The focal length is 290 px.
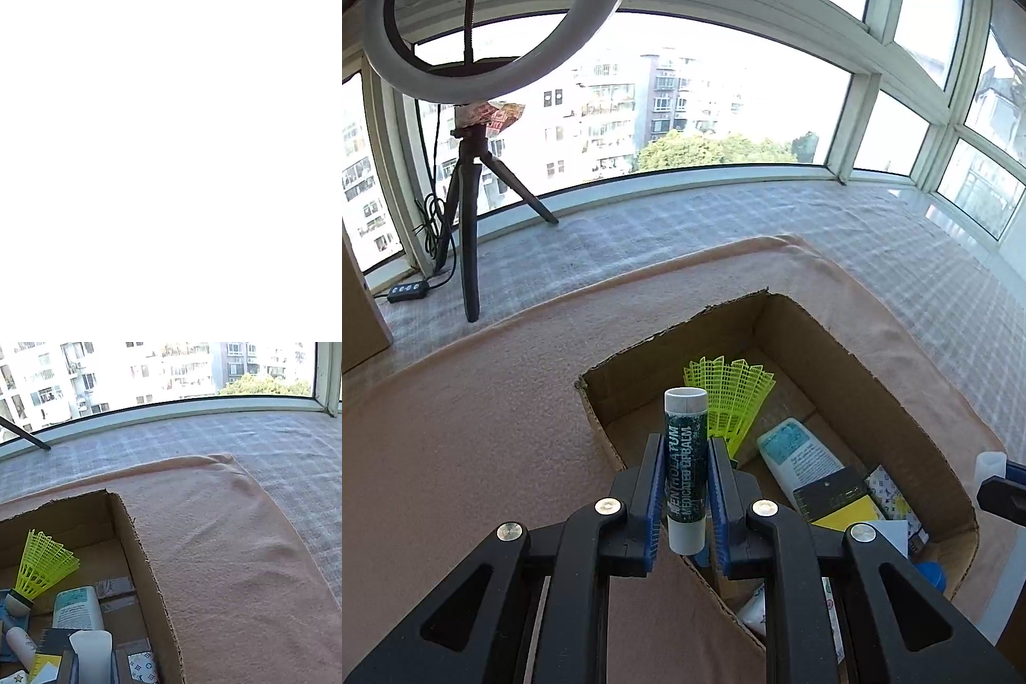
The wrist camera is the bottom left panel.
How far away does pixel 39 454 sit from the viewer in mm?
532

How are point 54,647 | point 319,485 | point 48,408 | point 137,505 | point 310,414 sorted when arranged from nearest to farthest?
point 54,647, point 137,505, point 319,485, point 48,408, point 310,414

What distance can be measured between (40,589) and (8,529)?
83 mm

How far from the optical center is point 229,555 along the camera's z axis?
0.31m

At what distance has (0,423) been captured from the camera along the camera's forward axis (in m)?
0.44

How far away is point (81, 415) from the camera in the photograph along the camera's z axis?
58.0cm

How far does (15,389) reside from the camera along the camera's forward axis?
0.50m

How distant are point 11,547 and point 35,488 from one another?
16.9cm

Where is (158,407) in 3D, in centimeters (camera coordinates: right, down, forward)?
(-1.5, -23.1, 61.2)

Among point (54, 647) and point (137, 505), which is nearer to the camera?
point (54, 647)

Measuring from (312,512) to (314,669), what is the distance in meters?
0.22

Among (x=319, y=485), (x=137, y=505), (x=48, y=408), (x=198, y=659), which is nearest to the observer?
(x=198, y=659)

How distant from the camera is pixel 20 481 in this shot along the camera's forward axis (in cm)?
45.9

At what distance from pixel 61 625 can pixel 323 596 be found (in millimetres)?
256

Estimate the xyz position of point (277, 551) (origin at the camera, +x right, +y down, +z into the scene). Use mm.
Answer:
(119, 36, 308)

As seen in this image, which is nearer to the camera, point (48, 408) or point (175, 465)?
point (175, 465)

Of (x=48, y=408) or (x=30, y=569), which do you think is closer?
(x=30, y=569)

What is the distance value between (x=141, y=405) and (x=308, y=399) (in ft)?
1.50

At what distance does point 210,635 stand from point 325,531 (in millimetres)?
215

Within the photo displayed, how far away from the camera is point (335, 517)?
363 millimetres

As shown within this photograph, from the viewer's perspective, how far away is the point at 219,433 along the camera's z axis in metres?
0.55

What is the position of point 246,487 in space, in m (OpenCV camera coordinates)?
(0.104, -0.038, 0.394)

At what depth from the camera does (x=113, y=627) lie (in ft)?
0.78
